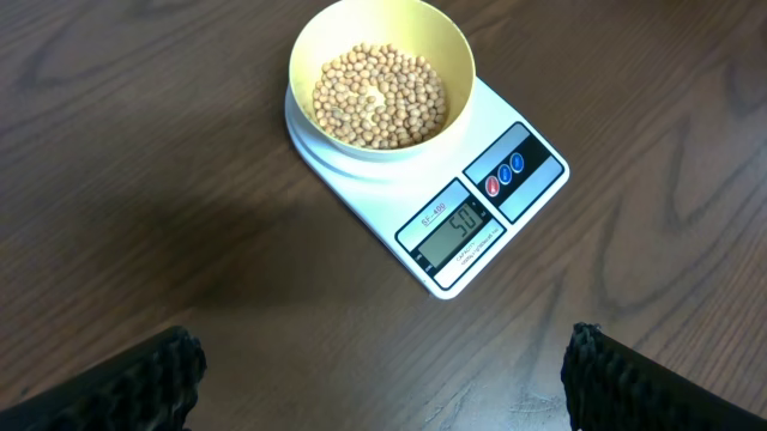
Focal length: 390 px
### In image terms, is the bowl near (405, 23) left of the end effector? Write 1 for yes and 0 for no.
0

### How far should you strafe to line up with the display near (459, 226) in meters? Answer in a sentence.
I need to move sideways to line up with the display near (459, 226), and the move is 0.054 metres right.

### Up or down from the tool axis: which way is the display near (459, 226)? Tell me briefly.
Move down.

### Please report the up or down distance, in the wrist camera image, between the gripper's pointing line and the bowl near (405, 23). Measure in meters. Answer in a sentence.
Measured in the wrist cam image, the bowl near (405, 23)'s vertical distance from the end effector's aim line is 0.074 metres up.

